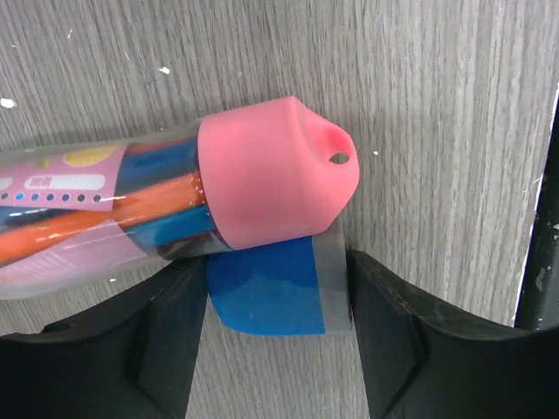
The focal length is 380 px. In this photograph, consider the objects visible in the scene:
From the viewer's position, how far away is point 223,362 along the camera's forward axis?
0.183 meters

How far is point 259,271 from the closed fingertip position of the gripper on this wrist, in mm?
25

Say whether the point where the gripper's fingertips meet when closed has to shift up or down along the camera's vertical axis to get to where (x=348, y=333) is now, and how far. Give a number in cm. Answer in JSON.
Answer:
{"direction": "down", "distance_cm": 3.7}

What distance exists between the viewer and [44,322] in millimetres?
184

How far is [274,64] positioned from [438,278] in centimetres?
10.4

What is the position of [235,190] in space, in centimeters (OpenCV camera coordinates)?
(-1.2, -0.5, 10.0)

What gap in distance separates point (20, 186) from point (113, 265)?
0.035m

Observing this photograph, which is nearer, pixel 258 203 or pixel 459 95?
pixel 258 203

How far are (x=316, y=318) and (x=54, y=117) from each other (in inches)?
4.71

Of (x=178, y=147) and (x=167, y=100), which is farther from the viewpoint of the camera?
(x=167, y=100)

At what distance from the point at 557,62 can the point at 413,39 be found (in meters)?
0.045

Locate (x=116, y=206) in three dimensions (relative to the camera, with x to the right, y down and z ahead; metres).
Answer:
(-0.046, -0.001, 0.106)

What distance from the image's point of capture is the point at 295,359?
0.177 metres

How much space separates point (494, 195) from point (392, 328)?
80mm

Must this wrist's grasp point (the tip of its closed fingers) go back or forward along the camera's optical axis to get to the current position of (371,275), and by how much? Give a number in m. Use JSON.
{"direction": "back", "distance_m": 0.037}

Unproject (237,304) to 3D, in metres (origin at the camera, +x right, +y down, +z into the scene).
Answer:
(-0.015, 0.033, 0.131)

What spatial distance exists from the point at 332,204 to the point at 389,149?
0.041 metres

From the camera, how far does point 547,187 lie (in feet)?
0.437

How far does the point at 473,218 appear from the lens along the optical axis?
140mm

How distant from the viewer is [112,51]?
0.127m

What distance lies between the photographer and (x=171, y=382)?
0.298ft

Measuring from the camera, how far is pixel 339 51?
0.395 ft

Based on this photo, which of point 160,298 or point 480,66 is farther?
point 480,66

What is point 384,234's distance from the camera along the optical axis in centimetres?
14.6

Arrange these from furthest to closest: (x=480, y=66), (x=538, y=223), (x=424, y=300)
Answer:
1. (x=538, y=223)
2. (x=480, y=66)
3. (x=424, y=300)

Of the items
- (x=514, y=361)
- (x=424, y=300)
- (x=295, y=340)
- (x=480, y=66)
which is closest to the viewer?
(x=514, y=361)

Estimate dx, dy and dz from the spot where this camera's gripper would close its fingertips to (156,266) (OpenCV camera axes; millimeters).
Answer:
(-51, 6, 13)
